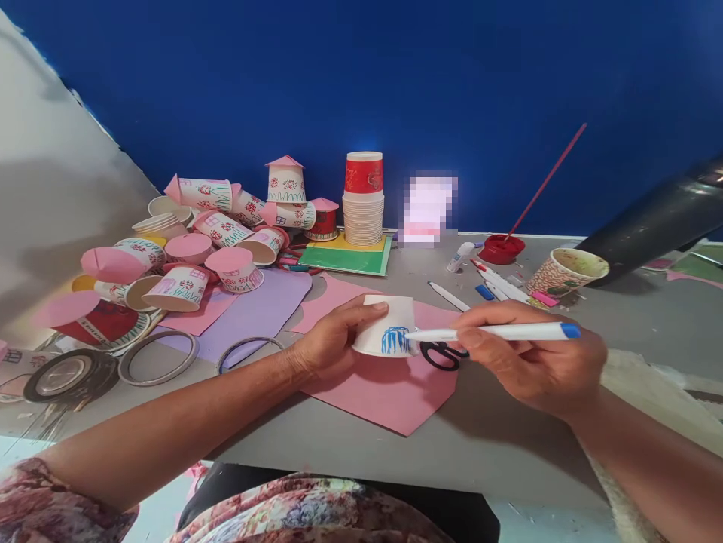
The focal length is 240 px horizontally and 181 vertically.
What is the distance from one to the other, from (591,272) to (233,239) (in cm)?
54.6

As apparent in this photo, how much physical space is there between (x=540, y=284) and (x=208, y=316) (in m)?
0.506

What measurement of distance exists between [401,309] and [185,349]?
0.280 m

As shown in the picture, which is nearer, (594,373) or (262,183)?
(594,373)

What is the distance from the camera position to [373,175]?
0.373 meters

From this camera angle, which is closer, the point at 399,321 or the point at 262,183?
the point at 399,321

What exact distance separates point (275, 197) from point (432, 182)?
10.55 inches

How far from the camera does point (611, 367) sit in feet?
0.998

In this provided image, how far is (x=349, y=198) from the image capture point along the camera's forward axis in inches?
15.92

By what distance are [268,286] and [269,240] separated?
0.102 m

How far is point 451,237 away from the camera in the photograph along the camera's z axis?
513mm

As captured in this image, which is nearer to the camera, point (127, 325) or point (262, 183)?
point (127, 325)

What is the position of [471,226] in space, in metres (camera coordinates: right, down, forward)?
(0.202, -0.110, 0.464)

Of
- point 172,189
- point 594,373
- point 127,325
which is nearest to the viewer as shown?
point 594,373

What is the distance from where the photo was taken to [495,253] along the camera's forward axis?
0.449 meters

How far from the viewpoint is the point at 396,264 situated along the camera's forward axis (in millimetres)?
452

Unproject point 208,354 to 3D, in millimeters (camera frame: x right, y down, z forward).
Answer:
(-196, 141, 291)

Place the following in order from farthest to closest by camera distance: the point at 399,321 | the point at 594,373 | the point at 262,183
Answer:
the point at 262,183 > the point at 399,321 > the point at 594,373

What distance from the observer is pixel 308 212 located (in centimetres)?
41.7

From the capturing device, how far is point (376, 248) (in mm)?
465

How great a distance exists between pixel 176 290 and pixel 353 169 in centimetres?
33.8

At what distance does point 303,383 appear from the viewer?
0.230 m

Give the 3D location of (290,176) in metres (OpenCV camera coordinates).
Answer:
(-0.112, -0.200, 0.374)
